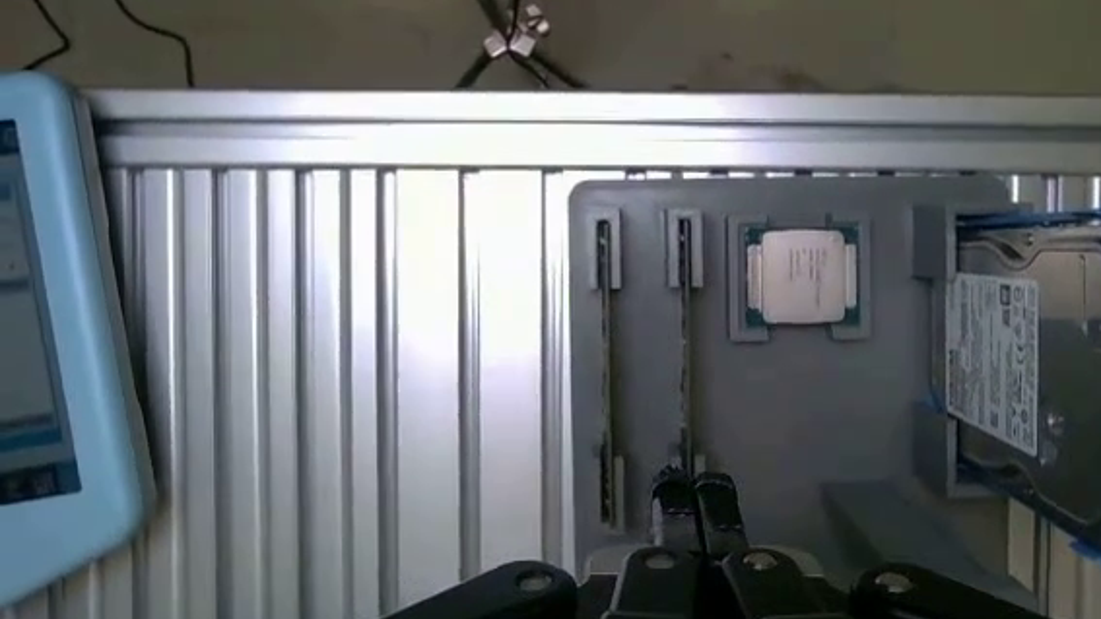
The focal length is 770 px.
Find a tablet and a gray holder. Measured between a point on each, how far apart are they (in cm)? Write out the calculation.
Tablet: pixel (49, 334), depth ≈ 32.3 cm
Gray holder: pixel (779, 435), depth ≈ 35.5 cm
Gap in the image plane ≈ 32.2 cm
Depth gap = 35.5 - 32.3 = 3.2 cm
Distance = sqrt(gap in the image plane^2 + depth gap^2) = sqrt(32.2^2 + 3.2^2) = 32.4 cm
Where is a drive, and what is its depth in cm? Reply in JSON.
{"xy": [1049, 375], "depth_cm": 25.2}
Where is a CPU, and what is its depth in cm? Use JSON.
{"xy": [802, 280], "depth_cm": 34.2}
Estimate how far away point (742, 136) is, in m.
0.366
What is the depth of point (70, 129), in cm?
32.3
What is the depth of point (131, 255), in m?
0.359
